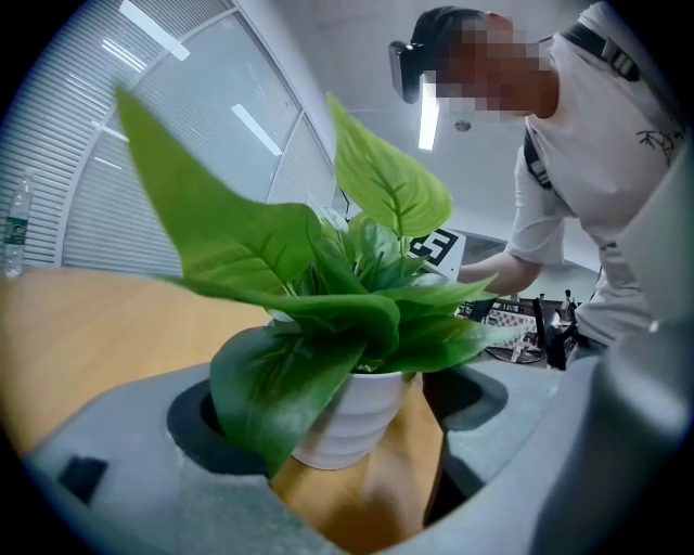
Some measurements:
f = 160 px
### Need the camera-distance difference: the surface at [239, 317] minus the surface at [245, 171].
-0.534m

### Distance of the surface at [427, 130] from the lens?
1.551m

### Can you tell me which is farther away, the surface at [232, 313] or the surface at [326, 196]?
the surface at [326, 196]

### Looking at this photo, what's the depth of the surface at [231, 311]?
0.354m

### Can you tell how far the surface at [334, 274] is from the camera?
0.096m

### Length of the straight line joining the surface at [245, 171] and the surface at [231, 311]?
1.005m

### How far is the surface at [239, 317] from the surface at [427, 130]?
2.589m

